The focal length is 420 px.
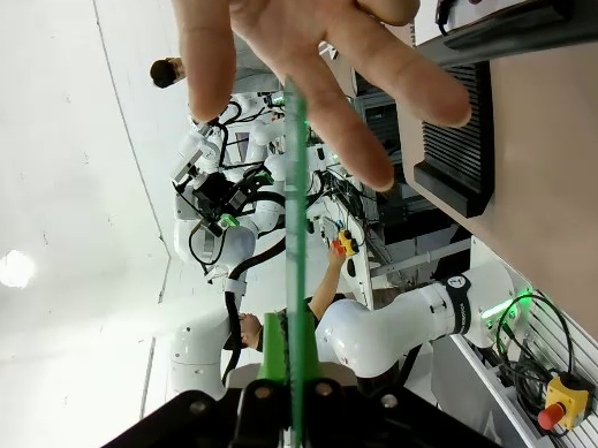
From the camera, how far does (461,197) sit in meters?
0.57

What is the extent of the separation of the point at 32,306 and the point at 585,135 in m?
5.39

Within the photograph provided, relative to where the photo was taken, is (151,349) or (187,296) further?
(187,296)

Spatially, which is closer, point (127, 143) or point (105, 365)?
point (105, 365)

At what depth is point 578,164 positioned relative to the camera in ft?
1.20

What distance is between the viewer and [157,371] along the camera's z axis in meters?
3.54

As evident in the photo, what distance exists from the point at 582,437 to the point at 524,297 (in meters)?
0.31

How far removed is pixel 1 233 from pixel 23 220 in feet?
1.24

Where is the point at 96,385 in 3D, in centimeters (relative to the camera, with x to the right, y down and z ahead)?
(-185.6, 150.2, 331.8)

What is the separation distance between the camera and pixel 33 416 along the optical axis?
9.391ft

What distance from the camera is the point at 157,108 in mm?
4354

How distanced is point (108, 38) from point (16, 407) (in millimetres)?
3868

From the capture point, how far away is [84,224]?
183.40 inches

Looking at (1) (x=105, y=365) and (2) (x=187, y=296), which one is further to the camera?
(2) (x=187, y=296)

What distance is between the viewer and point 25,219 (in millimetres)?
4355

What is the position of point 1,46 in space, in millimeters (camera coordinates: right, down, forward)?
(-3258, -1976, 3443)

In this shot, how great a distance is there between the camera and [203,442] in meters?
0.09

